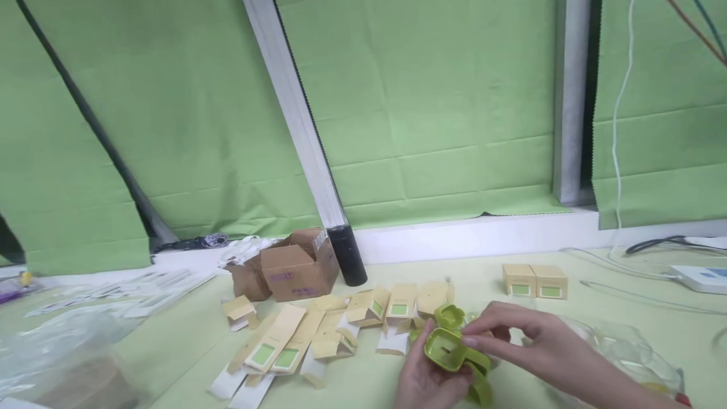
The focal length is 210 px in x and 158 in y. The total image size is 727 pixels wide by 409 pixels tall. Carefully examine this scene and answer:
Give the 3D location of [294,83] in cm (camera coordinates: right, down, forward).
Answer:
(-19.8, -46.7, 62.9)

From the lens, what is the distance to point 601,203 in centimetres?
51.3

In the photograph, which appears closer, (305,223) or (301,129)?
(301,129)

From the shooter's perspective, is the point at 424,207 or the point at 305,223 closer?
the point at 424,207

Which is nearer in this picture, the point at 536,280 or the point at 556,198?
the point at 536,280

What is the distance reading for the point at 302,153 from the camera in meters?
0.688

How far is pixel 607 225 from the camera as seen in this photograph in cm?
52.1

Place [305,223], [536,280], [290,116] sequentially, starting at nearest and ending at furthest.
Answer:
[536,280] < [290,116] < [305,223]

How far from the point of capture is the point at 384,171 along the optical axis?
675 millimetres

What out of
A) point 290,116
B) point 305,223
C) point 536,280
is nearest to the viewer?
point 536,280

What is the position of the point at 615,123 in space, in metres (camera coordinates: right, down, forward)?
(0.595, -0.255, 0.443)

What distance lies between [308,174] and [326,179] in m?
0.065

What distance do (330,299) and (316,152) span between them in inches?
21.74

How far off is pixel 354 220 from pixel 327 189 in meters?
0.181

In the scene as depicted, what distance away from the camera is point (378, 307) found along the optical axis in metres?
0.418

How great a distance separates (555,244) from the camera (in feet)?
1.917

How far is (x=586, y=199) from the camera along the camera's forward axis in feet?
1.886

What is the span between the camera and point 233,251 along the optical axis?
0.643m

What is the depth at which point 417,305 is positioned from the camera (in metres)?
0.393

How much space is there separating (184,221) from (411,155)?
3.278 feet

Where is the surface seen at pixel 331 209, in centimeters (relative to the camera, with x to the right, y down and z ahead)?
(-10.9, 2.1, 73.3)

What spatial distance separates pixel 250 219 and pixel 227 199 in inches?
5.21

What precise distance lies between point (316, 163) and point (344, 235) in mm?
336
